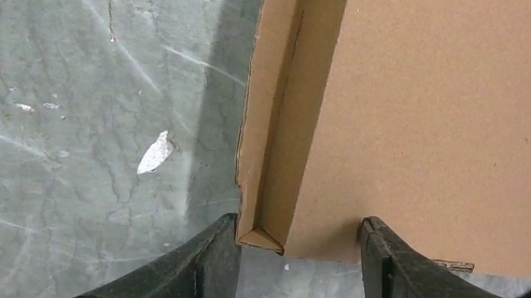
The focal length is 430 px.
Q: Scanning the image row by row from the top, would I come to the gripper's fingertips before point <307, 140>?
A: no
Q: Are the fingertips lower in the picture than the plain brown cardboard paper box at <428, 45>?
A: yes
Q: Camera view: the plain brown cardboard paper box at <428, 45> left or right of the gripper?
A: right
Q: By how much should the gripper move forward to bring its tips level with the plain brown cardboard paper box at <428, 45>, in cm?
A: 4.6
